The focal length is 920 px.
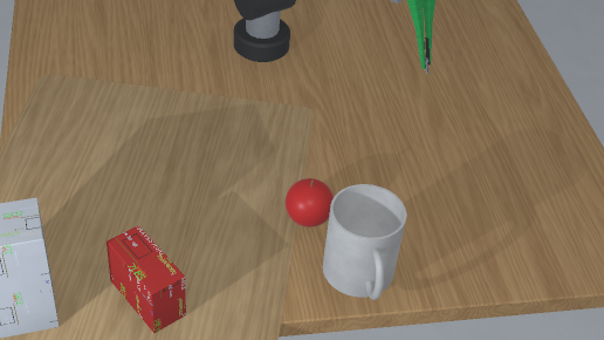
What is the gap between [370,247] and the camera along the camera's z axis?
106.7cm

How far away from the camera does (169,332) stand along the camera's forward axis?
1070 millimetres

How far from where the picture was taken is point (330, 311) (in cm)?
111.1

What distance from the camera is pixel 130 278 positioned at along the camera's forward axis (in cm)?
105.3

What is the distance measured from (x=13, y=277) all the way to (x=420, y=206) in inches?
21.45

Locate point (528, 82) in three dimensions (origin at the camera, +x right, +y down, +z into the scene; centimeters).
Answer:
(36.3, -14.0, 147.2)

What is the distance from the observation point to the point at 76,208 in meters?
1.201

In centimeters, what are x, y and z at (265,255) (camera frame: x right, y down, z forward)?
(-4.7, 10.8, 116.7)

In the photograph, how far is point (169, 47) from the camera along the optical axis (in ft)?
4.820

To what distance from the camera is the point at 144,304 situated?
1.051 metres

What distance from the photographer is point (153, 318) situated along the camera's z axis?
1.047 meters

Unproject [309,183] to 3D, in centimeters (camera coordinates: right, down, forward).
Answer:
(1.0, 1.7, 118.2)

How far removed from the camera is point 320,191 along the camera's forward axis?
1175 mm
